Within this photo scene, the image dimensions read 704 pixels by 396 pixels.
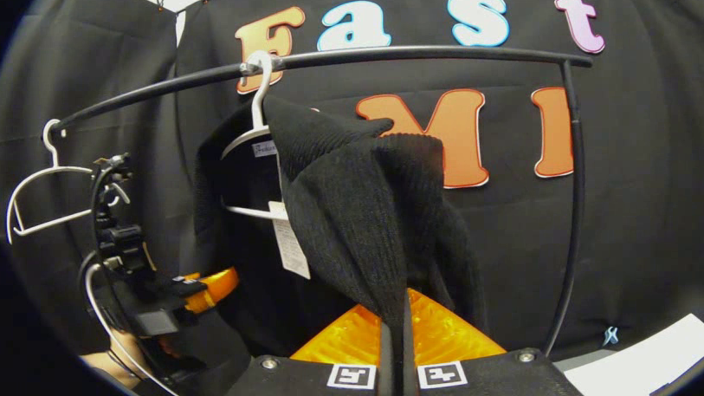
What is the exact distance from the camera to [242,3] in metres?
0.840

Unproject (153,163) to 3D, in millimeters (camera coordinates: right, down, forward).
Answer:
(-814, -118, 905)

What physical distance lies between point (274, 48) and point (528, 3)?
97.2 cm

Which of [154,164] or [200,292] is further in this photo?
[154,164]

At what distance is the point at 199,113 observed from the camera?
93.6 centimetres

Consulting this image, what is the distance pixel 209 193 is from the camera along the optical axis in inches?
13.39

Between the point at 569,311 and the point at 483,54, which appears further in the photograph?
the point at 569,311

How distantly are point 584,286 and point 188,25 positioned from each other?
7.297ft

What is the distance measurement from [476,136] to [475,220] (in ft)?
1.015

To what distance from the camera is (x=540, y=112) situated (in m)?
0.697

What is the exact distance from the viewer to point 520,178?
0.768m

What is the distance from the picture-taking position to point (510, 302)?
35.16 inches

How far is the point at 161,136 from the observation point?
917mm

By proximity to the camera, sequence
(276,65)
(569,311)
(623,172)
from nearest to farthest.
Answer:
(276,65) < (623,172) < (569,311)

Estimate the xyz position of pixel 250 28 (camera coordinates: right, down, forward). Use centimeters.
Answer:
(-44.1, -73.9, 85.8)

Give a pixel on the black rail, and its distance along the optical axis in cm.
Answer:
(422, 53), 27.3 cm

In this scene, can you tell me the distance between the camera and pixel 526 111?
70.7cm

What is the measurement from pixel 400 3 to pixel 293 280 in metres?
0.971
